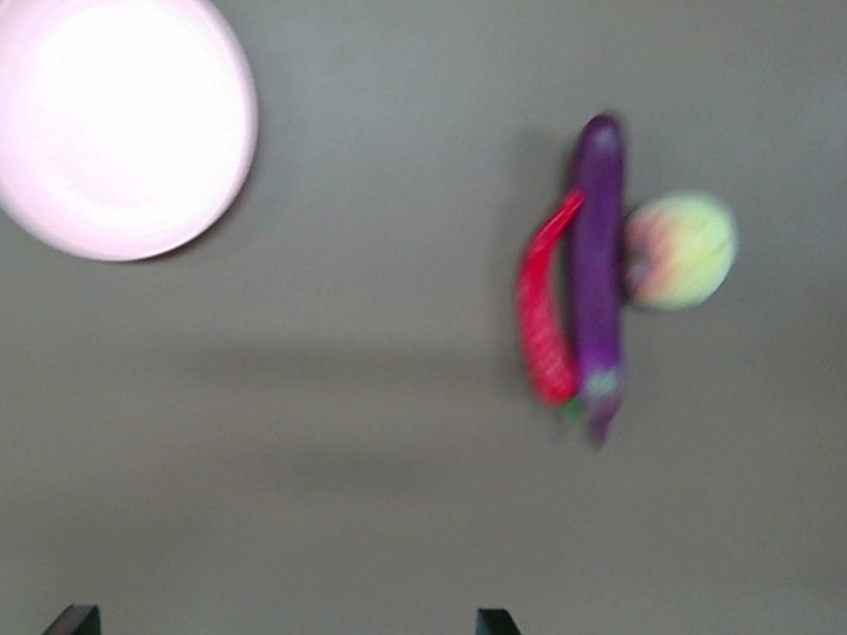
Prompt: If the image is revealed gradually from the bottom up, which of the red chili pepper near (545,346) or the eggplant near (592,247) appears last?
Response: the eggplant

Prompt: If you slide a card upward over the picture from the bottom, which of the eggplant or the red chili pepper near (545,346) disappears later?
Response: the eggplant

